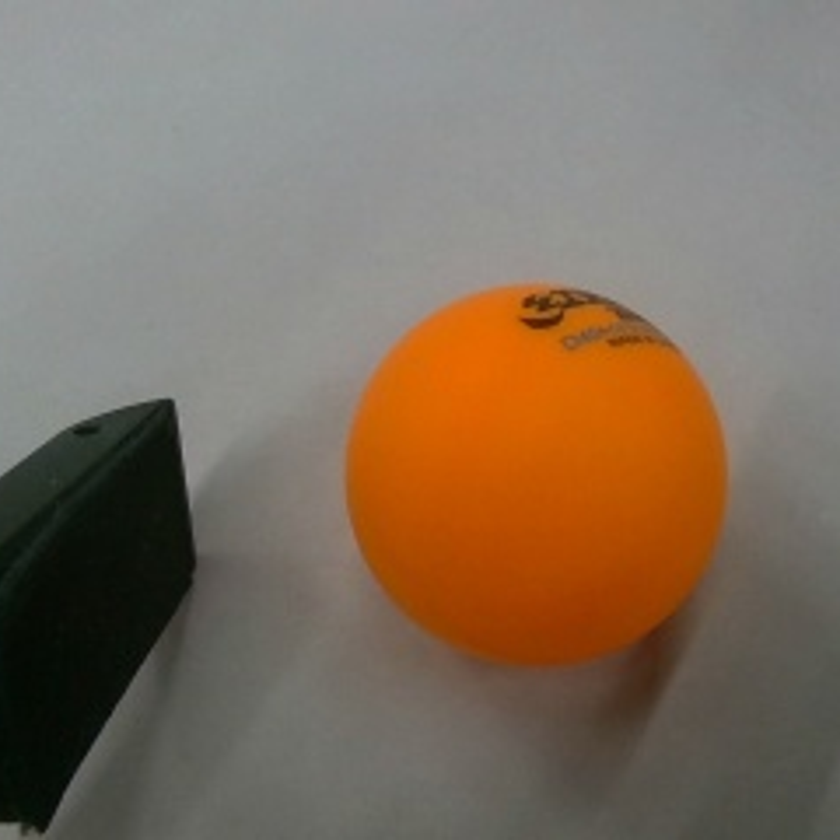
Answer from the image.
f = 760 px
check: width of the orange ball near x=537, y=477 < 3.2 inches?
Yes.

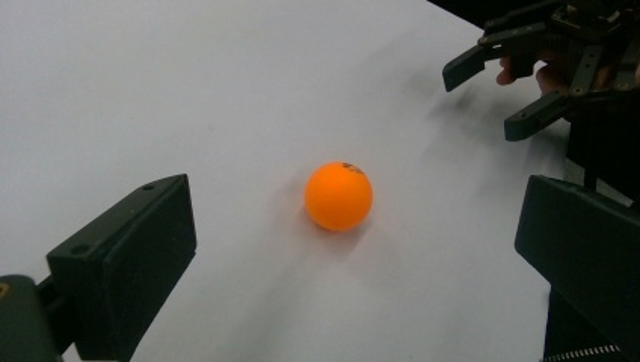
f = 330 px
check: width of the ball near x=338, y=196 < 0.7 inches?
No.

